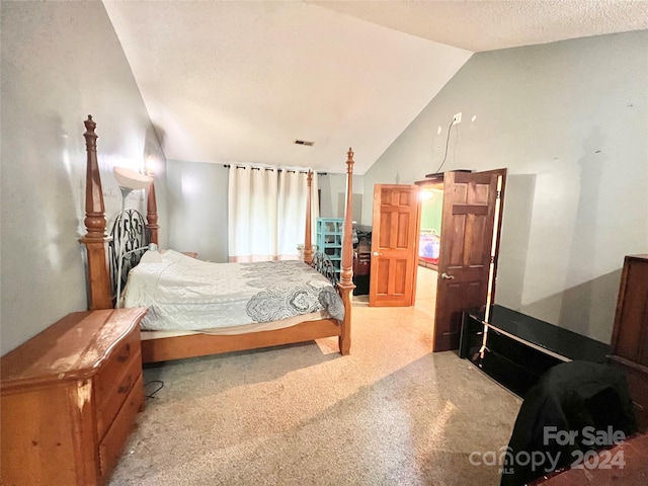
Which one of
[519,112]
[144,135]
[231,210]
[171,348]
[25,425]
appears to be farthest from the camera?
[231,210]

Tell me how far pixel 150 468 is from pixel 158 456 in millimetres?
72

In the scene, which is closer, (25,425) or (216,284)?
(25,425)

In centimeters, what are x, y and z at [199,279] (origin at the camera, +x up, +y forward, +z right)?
(-37, 250, -123)

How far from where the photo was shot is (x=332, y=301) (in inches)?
97.3

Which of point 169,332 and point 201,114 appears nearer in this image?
point 169,332

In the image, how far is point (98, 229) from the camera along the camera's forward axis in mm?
1758

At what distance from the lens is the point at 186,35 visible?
7.77 feet

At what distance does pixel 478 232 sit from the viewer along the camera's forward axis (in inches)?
107

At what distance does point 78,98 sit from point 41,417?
2.00 m

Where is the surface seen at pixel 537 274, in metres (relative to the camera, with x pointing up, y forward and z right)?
(-0.31, 2.45, 2.07)

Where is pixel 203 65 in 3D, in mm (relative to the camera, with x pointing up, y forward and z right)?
(1875, 2664, -1276)

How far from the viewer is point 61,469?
1111 mm

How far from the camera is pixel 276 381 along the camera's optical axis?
7.23 ft

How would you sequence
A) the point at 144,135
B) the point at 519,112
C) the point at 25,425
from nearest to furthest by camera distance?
the point at 25,425, the point at 519,112, the point at 144,135

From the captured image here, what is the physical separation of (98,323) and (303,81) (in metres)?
3.00

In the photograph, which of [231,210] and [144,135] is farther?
[231,210]

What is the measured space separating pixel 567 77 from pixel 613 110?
19.4 inches

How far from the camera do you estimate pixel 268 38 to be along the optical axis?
2.45 metres

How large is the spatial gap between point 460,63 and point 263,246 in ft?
13.4

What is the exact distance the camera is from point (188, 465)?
4.76ft

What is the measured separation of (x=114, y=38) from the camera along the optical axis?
2322mm

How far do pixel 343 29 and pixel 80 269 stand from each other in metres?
2.98
